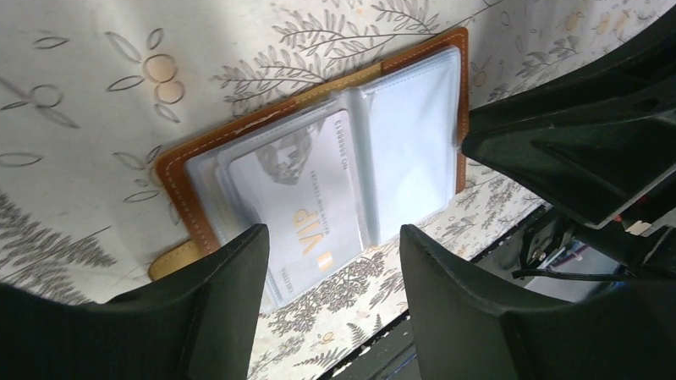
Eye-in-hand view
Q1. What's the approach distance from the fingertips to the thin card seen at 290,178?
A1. ~0.017 metres.

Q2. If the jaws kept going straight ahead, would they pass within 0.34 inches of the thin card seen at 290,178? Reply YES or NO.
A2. NO.

